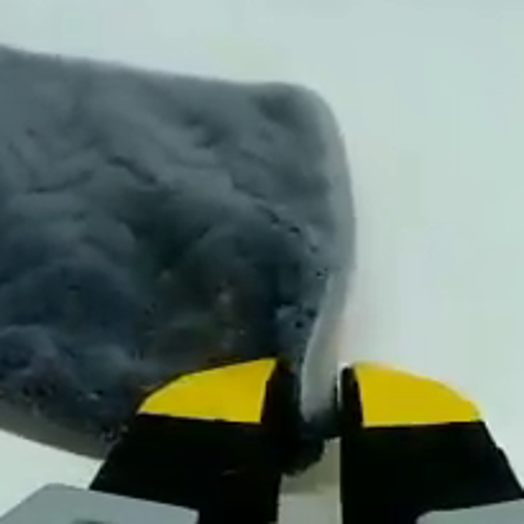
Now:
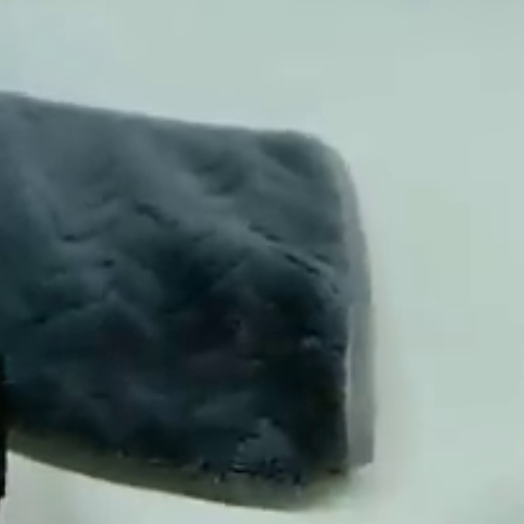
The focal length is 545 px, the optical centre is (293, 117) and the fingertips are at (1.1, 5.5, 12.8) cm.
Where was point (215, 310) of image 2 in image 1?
[194, 271]
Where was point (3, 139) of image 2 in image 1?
out of view
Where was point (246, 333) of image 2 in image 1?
[228, 298]
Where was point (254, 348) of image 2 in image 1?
[234, 315]
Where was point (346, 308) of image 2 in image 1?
[326, 272]
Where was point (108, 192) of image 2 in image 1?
[86, 144]
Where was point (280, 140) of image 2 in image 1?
[271, 93]
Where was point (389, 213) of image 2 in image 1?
[377, 176]
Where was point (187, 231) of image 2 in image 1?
[166, 185]
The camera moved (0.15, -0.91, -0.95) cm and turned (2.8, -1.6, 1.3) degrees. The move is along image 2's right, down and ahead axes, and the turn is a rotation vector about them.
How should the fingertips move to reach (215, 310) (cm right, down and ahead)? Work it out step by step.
In image 1: (194, 271)
Lens distortion: too large to triangulate
Depth by eye: about 15.2 cm
Right of the camera: about -2.3 cm
Down from the camera: about 5.7 cm
Offset = (right, down, depth) - fingertips = (-2.3, 5.7, 15.2) - (1.1, 5.5, 12.8) = (-3.4, 0.2, 2.4) cm
Between the fingers? no
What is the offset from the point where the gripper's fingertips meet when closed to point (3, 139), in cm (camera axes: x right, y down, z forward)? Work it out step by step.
In image 1: out of view, so can't triangulate
Depth by eye: about 22.7 cm
Right of the camera: about -13.4 cm
Down from the camera: about 1.0 cm
Offset = (right, down, depth) - fingertips = (-13.4, 1.0, 22.7) - (1.1, 5.5, 12.8) = (-14.5, -4.5, 9.9) cm
Between the fingers? no
